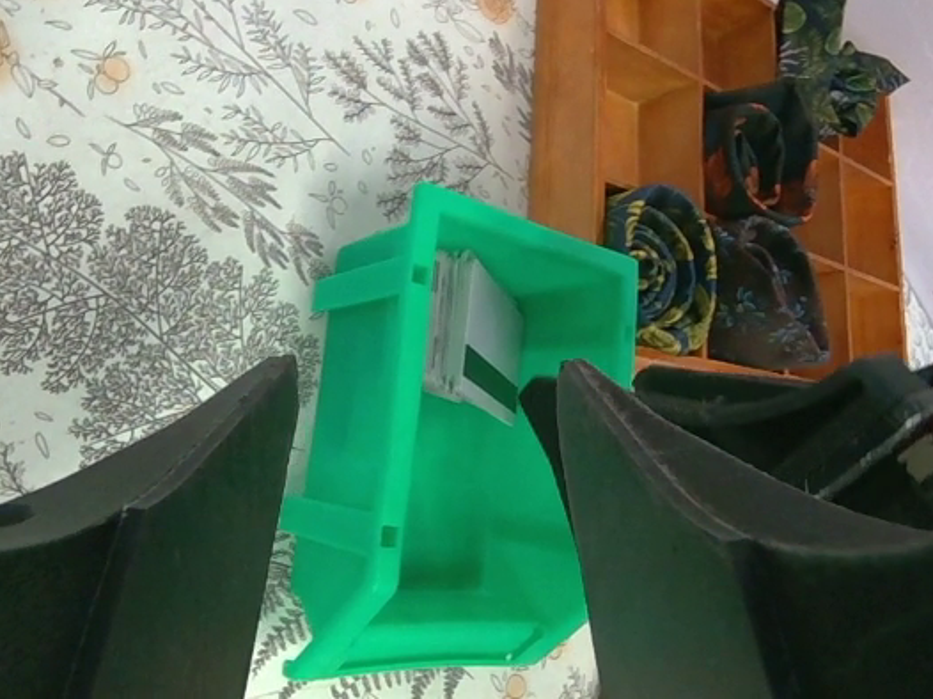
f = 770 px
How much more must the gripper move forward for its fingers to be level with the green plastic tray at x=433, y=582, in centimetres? 3.6 cm ahead.
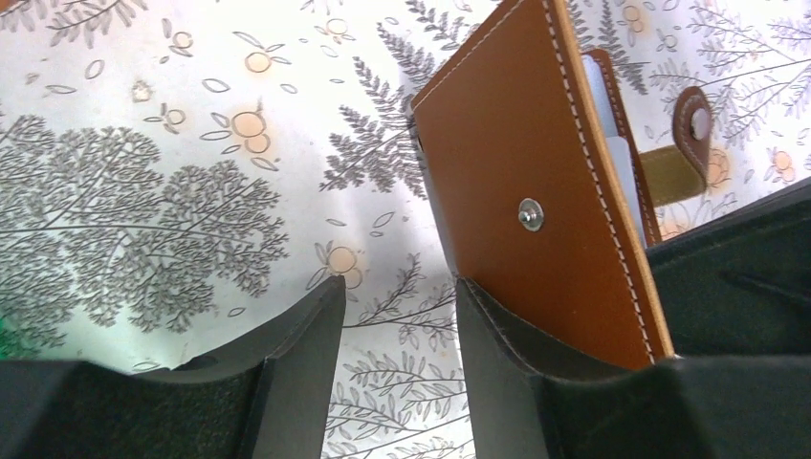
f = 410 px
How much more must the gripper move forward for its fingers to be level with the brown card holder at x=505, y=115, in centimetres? 1.1 cm ahead.
